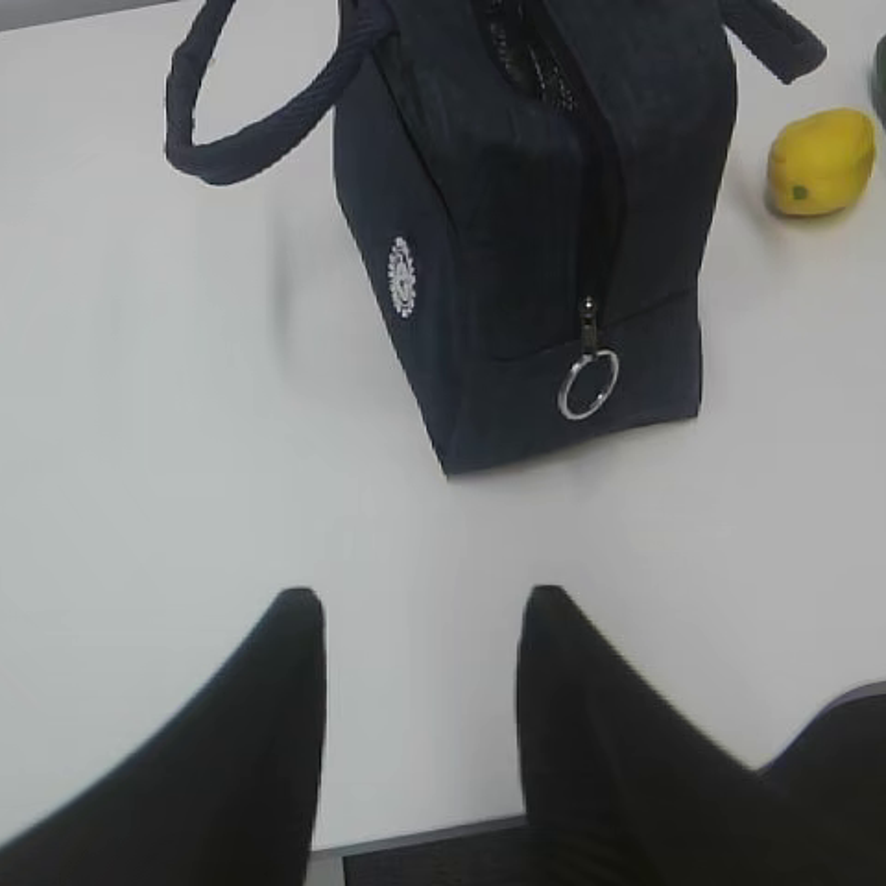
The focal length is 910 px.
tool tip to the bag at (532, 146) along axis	0.144 metres.
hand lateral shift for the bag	Right 0.030 metres.
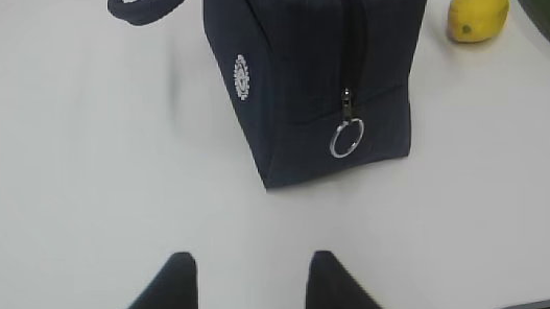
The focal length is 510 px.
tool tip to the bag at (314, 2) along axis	0.145 metres.
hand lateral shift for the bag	Right 0.030 metres.
